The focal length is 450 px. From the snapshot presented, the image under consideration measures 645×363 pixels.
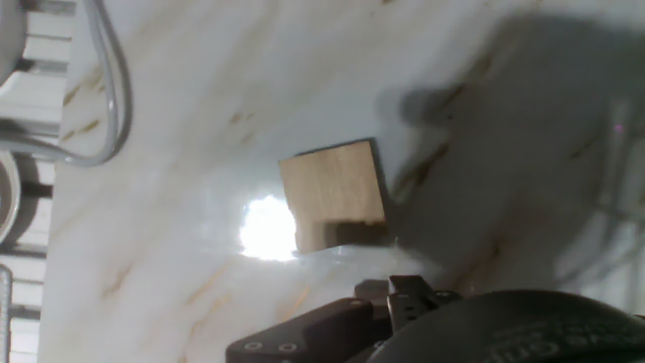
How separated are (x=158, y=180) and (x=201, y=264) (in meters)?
0.070

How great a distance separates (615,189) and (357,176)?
0.204m

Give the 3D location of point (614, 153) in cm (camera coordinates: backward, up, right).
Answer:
(-34.0, 2.2, 21.2)

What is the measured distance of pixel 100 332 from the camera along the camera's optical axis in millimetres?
340

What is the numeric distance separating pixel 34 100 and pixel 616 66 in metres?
0.435

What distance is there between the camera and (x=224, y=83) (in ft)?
1.120

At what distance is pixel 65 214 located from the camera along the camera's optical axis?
1.118ft

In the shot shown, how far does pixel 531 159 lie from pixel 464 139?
0.052 meters

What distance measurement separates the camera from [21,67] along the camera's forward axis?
342 millimetres

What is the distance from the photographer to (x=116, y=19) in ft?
1.122

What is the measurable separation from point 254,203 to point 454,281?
16.0 cm

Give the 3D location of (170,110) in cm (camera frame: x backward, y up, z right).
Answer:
(-34.1, 5.5, -11.8)

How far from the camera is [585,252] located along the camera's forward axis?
341mm

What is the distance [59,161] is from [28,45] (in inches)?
3.58

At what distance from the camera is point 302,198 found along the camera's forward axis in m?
0.281

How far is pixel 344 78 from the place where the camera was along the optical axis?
341 millimetres

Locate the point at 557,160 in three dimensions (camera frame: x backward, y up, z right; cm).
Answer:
(-34.0, 1.7, 17.0)

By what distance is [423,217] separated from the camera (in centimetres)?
34.1
